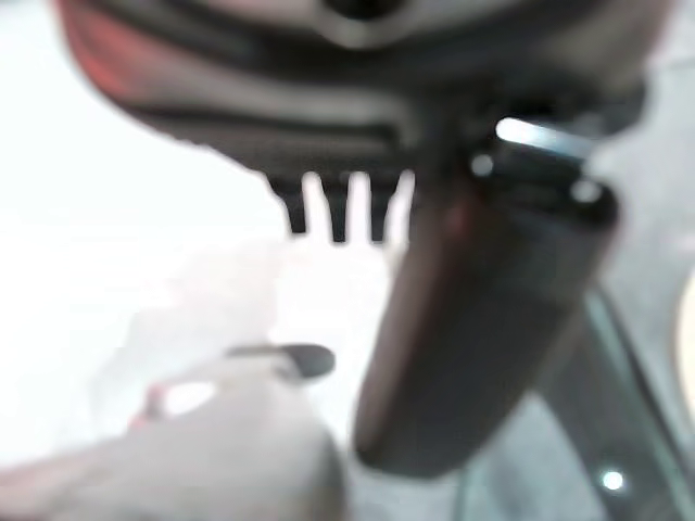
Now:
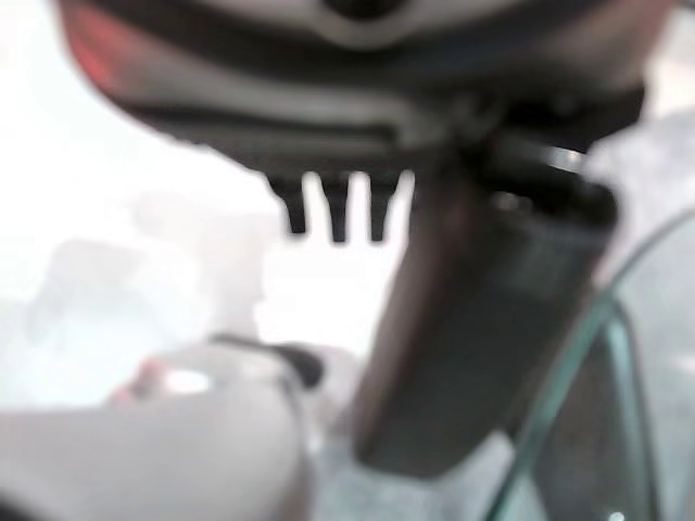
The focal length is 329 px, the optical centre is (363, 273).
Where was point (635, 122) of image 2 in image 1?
on the gripper
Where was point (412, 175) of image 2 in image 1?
on the gripper
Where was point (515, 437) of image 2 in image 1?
hidden
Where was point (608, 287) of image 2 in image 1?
hidden
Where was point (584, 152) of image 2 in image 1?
on the gripper
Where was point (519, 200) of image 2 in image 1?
on the gripper
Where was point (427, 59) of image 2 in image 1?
on the gripper
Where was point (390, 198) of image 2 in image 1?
on the gripper
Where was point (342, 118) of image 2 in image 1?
on the gripper
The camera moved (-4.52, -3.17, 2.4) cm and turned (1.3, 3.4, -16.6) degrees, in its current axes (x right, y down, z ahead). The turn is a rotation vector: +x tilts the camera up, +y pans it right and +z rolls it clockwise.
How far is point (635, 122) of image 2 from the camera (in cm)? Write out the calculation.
In image 1: it moves with the camera, so can't triangulate
Estimated depth ≈ 5.3 cm
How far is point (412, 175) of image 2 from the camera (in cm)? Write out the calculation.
In image 1: it moves with the camera, so can't triangulate
Estimated depth ≈ 6.2 cm
